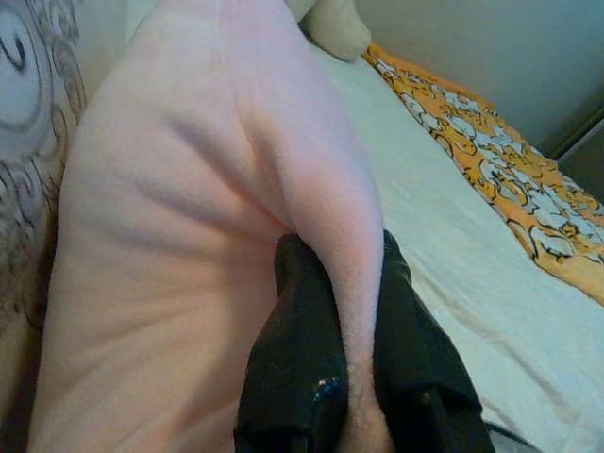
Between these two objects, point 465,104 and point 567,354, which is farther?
point 465,104

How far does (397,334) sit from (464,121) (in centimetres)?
123.1

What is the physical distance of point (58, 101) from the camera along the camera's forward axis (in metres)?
0.145

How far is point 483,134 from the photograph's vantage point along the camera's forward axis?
1.149m

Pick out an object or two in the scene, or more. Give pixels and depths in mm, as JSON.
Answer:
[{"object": "pink fabric", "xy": [189, 237], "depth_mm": 116}]

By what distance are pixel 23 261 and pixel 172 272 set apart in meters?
0.054

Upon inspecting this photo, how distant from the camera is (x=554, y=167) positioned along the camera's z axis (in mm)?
1305

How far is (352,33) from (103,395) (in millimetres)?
1088

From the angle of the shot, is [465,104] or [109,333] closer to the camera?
[109,333]

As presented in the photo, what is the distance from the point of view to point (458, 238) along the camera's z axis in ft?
2.108

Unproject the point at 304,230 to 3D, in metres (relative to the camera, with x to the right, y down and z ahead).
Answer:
(0.000, 0.001, 0.078)

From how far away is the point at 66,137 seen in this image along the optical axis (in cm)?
14.9

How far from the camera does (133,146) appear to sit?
121 mm

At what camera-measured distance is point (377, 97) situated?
921mm

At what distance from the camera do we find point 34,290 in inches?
5.15

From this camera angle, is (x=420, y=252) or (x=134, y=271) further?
(x=420, y=252)

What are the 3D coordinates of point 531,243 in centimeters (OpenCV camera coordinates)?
(46.3, 3.1, 78.3)

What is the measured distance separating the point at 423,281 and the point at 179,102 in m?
0.441
